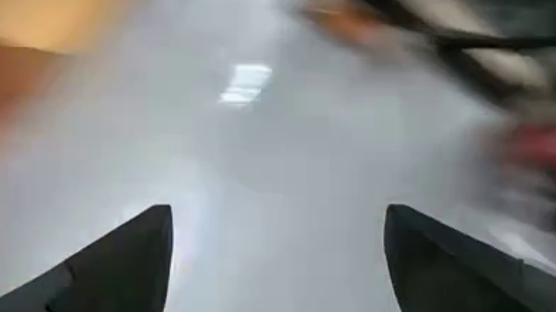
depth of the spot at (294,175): 47.3 centimeters.
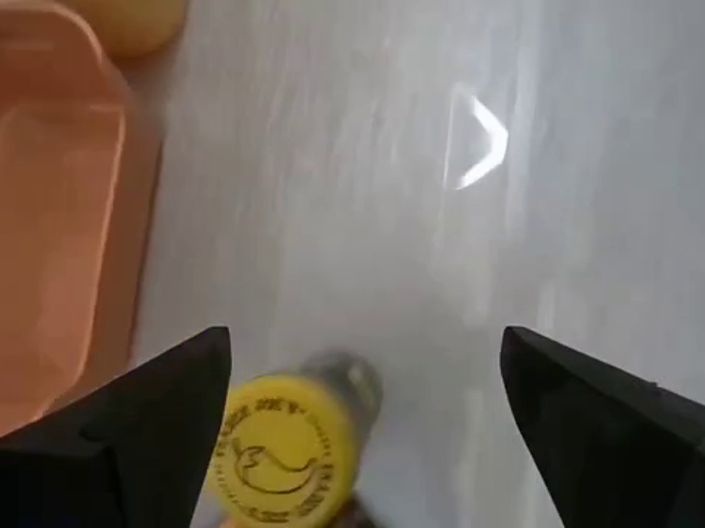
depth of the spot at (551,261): 23.6 centimeters.
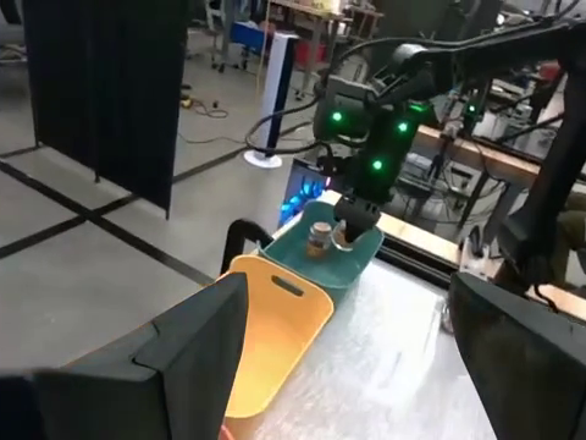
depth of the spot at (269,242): 62.8 centimeters.
